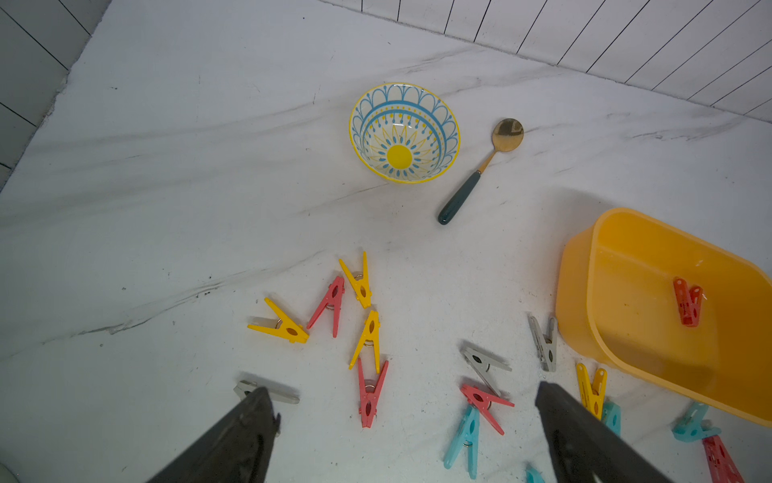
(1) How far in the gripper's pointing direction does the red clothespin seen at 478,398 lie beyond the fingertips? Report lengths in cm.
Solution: 11.6
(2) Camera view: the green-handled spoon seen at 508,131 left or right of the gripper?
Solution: right
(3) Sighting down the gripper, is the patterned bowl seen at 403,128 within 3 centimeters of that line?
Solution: Nope
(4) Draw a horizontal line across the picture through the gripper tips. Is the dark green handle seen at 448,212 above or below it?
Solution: Above
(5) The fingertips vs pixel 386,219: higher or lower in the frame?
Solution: Lower
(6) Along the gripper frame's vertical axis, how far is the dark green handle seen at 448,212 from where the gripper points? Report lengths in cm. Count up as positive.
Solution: -2.8
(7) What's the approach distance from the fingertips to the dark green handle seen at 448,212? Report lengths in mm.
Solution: 239
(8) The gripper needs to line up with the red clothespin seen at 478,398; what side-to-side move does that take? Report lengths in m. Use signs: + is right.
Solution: 0.084
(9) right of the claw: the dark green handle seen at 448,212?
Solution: Yep
